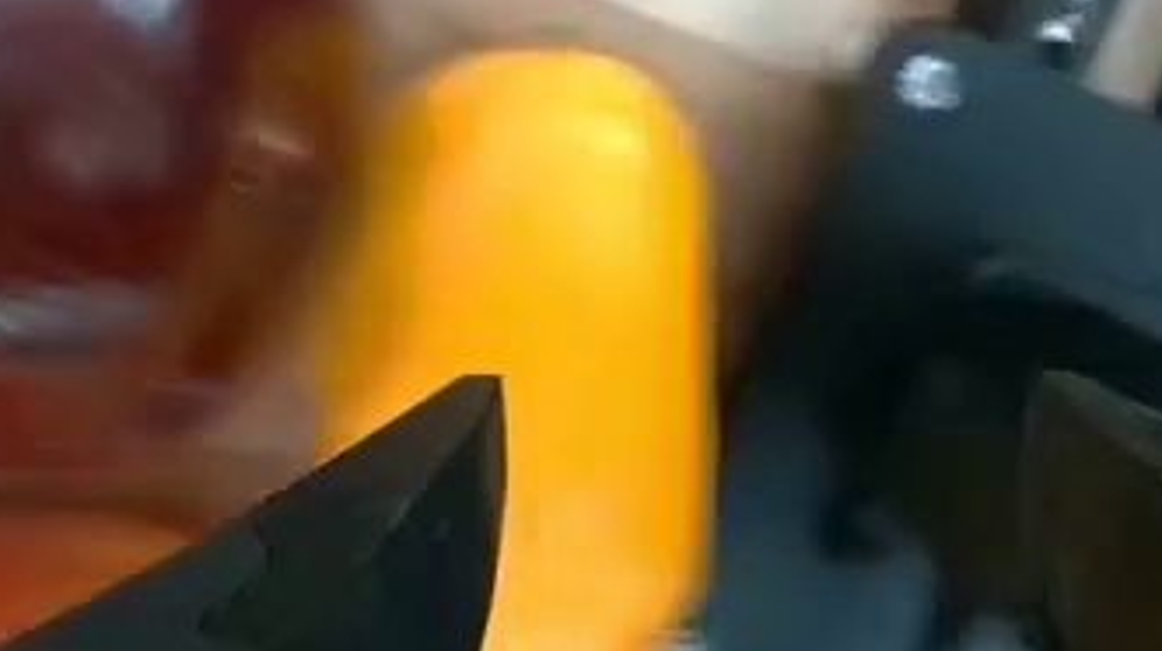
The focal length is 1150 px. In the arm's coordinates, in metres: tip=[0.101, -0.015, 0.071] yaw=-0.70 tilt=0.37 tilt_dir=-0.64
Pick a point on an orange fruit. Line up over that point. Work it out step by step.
Orange fruit: pixel (530, 365)
Spot straight below the gripper: (606, 261)
Offset right in the picture ≈ -0.012 m
Offset up in the picture ≈ -0.012 m
Picture right, in the arm's axes = (cos(yaw), sin(yaw)) = (cos(-0.70), sin(-0.70)) = (0.765, -0.644)
Picture up, in the arm's axes = (-sin(yaw), cos(yaw)) = (0.644, 0.765)
Move = offset right · picture right + offset up · picture up = -0.012 · (0.765, -0.644) + (-0.012) · (0.644, 0.765) = (-0.017, -0.001) m
Goal = tip + move = (0.101, -0.015) + (-0.017, -0.001) = (0.084, -0.016) m
Length of the move = √((-0.017)² + (-0.001)²) = 0.017 m
Lined up before the move (within 0.02 m)? 0.017 < 0.02, so yes
